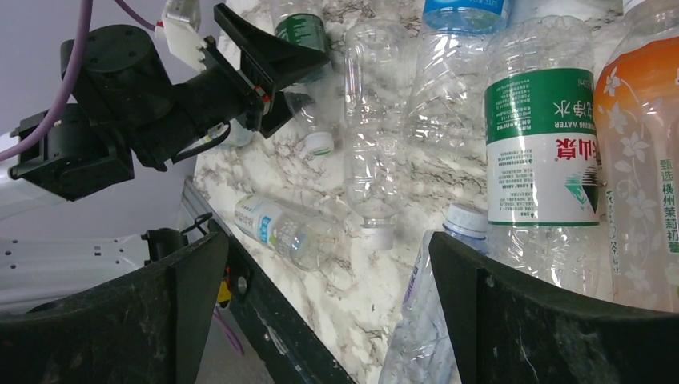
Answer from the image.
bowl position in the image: bowl not visible
green-and-white-labelled bottle pixel: (544, 153)
